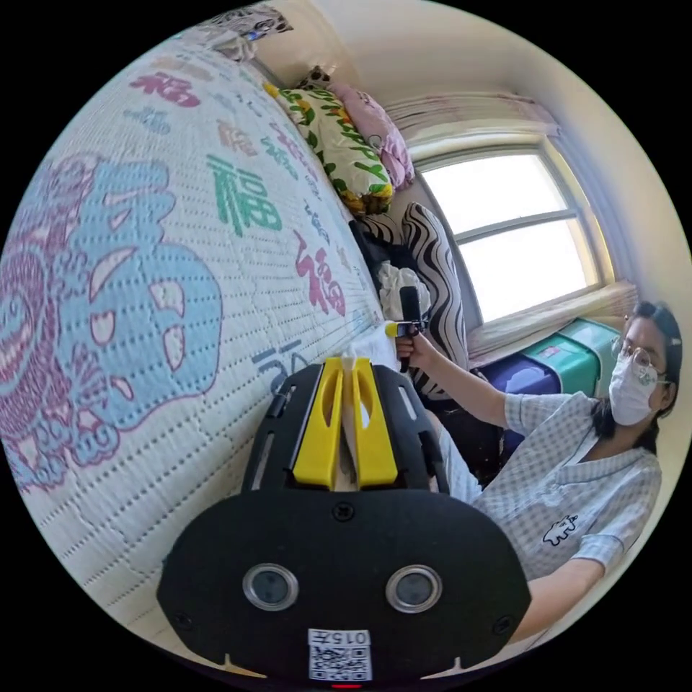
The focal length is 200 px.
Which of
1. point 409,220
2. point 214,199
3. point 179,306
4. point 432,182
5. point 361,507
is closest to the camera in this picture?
point 361,507

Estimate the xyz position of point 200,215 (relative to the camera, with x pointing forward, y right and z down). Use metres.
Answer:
(0.097, -0.102, -0.094)

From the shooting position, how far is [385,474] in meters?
0.060

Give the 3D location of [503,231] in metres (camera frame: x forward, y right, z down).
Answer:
(1.174, 1.265, -0.993)

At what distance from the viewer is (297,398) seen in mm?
90

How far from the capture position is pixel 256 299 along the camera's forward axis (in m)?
0.135

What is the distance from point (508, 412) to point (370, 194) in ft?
3.374

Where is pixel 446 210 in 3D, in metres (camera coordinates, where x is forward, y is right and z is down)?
(1.231, 0.764, -1.109)

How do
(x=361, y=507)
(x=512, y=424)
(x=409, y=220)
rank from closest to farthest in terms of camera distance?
(x=361, y=507) → (x=512, y=424) → (x=409, y=220)

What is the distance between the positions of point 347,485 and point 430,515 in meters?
0.149

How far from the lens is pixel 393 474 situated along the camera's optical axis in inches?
2.36

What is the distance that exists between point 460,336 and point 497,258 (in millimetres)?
1082

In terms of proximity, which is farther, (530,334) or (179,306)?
(530,334)

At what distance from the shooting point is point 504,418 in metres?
0.407

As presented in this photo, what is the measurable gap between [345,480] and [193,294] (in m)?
0.188

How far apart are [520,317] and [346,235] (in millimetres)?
1389

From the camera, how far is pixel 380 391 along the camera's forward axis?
0.095 m

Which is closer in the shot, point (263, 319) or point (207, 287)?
point (207, 287)

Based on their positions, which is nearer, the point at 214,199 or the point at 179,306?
the point at 179,306

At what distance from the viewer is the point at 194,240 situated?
93mm

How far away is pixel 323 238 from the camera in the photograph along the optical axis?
30.8cm

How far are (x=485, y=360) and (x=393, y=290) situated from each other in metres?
0.811

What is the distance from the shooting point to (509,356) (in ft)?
3.436
